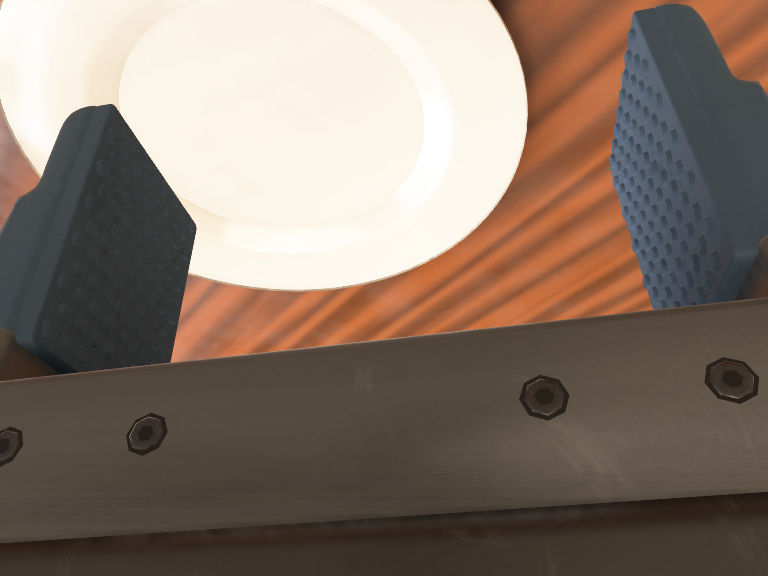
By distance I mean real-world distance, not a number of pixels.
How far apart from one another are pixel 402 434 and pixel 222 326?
1.515ft

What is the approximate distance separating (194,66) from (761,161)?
0.892ft

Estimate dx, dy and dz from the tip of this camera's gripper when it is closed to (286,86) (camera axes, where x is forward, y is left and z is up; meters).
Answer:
(0.180, 0.047, 0.068)

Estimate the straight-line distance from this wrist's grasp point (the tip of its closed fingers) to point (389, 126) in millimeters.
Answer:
209

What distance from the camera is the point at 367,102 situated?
0.317 m

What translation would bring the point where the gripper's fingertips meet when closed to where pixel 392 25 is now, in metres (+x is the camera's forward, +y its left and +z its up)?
(0.144, -0.005, 0.083)

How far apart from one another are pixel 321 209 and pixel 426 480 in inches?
13.08

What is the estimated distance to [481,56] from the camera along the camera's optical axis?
0.925ft

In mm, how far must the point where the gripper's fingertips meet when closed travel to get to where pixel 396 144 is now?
218

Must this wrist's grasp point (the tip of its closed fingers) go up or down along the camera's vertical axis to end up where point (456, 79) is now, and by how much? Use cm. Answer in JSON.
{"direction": "up", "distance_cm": 6.7}

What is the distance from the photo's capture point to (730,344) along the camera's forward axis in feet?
0.204

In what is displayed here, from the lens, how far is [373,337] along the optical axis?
1.722 feet

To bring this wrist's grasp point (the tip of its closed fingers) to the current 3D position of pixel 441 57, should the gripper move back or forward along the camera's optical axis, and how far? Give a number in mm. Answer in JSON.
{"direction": "forward", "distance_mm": 156}

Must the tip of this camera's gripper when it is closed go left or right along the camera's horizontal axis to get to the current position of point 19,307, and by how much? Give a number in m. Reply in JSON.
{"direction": "left", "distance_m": 0.053}

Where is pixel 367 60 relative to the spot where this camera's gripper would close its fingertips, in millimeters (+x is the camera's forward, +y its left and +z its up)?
(169, 6, 77)

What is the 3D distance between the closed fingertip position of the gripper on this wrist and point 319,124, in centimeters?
21.0

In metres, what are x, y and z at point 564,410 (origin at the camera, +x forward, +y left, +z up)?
(0.062, -0.018, -0.012)

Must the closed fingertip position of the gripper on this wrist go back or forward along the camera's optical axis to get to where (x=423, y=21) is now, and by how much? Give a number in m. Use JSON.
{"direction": "forward", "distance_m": 0.141}

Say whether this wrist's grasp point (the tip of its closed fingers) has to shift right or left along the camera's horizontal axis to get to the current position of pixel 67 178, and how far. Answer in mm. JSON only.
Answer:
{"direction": "left", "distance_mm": 53}

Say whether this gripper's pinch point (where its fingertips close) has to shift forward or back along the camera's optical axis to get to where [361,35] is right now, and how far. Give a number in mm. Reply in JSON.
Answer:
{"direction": "forward", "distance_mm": 157}
